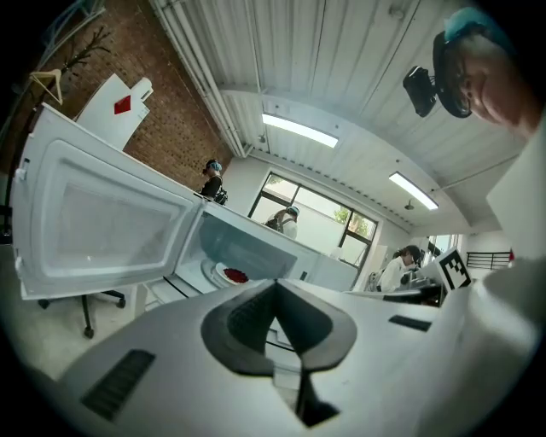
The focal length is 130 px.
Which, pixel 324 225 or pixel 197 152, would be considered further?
pixel 324 225

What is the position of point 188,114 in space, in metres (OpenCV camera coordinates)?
(-1.289, -1.555, 1.426)

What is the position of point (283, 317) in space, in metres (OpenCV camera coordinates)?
(0.008, 0.079, 0.086)

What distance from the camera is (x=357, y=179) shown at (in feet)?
7.821

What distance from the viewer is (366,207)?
2.747 meters

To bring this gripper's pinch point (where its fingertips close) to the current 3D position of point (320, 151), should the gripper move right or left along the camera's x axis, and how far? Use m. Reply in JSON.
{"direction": "right", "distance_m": 0.859}

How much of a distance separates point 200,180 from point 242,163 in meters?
1.166

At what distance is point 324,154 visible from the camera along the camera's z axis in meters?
2.217

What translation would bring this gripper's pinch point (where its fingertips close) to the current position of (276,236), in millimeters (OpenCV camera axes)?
(-2, -9, 178)

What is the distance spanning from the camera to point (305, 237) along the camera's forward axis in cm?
295.4

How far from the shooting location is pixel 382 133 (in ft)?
3.844

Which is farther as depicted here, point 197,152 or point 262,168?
point 262,168

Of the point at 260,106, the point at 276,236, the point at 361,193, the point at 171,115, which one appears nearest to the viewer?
the point at 276,236

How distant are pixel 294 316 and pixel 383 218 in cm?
380.7

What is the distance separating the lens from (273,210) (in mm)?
3101

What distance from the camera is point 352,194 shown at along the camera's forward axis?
2.740m

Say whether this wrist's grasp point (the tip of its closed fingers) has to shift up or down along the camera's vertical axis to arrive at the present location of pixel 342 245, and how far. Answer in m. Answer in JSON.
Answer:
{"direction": "down", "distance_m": 0.628}

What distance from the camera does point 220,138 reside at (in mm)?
2324

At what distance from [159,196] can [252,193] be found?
2.866 m

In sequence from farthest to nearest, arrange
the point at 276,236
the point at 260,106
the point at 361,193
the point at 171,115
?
the point at 361,193, the point at 260,106, the point at 171,115, the point at 276,236

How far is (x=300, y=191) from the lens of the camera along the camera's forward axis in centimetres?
309.7

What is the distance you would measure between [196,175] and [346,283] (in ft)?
8.895

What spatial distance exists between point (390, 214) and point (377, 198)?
0.641m

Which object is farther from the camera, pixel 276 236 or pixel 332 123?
pixel 332 123

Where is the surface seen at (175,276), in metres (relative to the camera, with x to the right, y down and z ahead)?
(-0.262, 0.157, 0.275)

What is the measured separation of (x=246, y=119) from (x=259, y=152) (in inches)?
36.85

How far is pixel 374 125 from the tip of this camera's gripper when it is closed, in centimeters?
203.1
